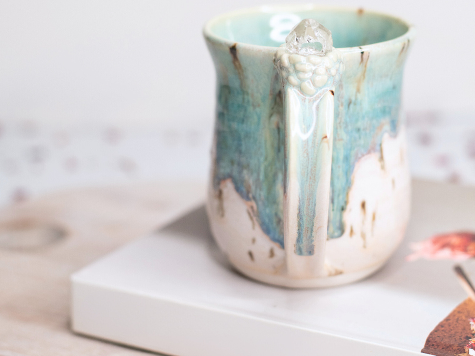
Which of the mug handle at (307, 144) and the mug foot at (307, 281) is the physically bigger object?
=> The mug handle
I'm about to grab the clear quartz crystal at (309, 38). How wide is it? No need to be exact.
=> 17 millimeters
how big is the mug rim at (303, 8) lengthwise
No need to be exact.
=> 89 millimeters
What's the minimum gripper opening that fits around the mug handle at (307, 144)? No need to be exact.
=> 17 millimeters
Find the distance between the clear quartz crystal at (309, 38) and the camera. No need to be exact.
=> 384 millimeters
